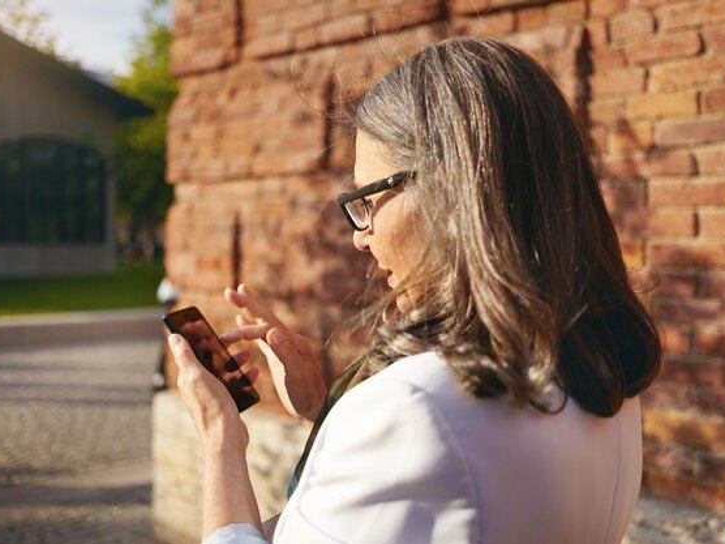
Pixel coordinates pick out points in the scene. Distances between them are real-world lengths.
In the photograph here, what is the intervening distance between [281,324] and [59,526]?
3712mm

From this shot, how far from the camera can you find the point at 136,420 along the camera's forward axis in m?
8.32

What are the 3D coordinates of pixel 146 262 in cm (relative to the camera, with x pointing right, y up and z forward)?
(-1150, 49, 4616)

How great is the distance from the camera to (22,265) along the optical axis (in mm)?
27839

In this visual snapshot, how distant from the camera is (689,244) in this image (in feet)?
9.88

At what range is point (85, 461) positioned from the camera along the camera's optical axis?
6.76 meters

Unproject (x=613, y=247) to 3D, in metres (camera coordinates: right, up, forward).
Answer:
(0.45, 0.04, 1.54)

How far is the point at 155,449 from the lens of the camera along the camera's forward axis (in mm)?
4934

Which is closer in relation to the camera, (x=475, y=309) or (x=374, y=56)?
(x=475, y=309)

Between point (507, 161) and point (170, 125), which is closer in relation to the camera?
point (507, 161)

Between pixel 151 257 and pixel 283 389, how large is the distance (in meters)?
50.1

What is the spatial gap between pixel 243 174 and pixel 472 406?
369 centimetres

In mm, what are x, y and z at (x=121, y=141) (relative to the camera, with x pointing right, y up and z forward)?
(-8148, 4417, 29348)

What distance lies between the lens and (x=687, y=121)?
3.02m

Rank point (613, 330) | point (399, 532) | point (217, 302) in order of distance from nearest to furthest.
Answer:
point (399, 532), point (613, 330), point (217, 302)

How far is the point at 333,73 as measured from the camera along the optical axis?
4.28m

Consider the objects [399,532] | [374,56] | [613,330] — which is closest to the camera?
[399,532]

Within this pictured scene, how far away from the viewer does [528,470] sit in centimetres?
123

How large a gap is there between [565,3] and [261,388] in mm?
2477

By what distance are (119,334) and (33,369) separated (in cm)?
421

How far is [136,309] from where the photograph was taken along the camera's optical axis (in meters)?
18.2

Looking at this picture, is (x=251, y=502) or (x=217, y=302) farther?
(x=217, y=302)

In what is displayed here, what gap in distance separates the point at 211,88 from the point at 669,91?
8.98 feet
